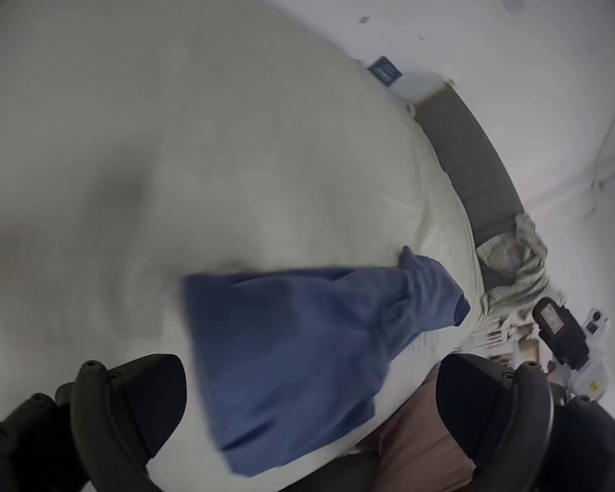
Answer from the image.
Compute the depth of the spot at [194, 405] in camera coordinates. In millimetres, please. 116 mm
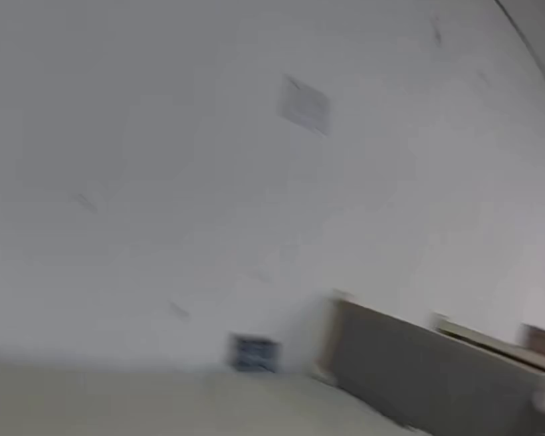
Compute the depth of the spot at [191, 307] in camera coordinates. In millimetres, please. 1184 mm
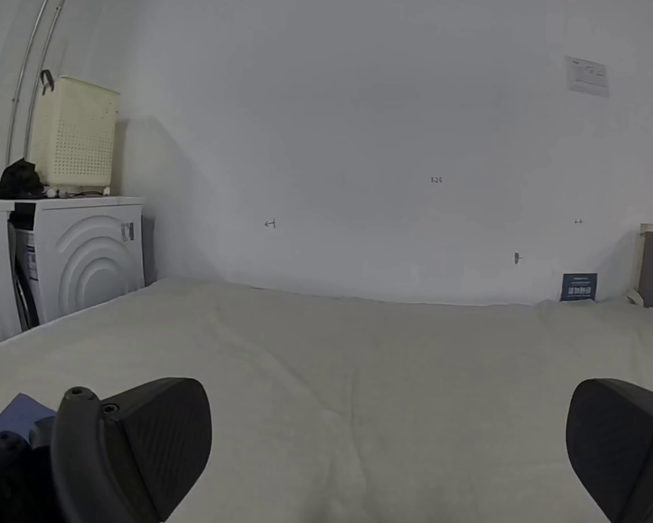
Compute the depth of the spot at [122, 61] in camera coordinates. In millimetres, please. 1374 mm
